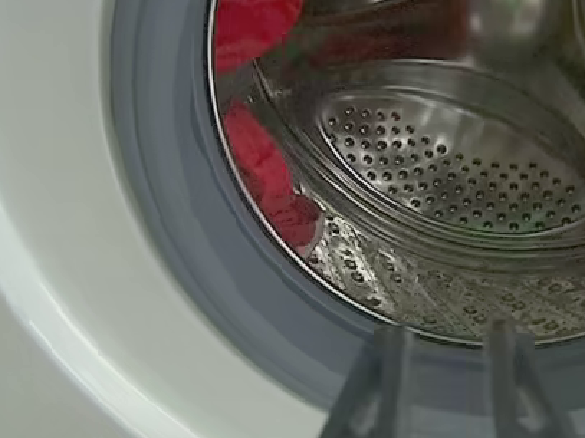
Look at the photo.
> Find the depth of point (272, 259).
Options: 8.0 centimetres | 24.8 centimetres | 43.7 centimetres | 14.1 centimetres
43.7 centimetres
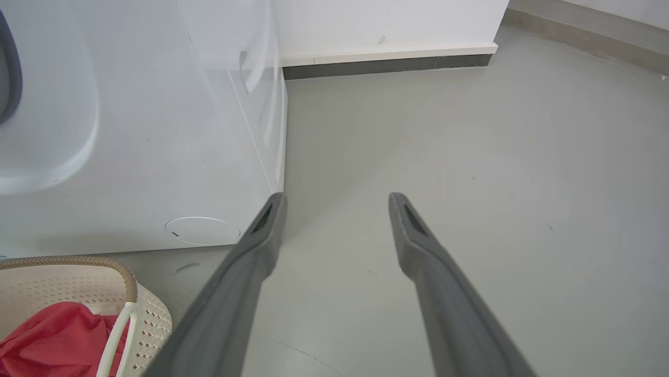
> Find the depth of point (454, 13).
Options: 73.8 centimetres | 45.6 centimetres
73.8 centimetres
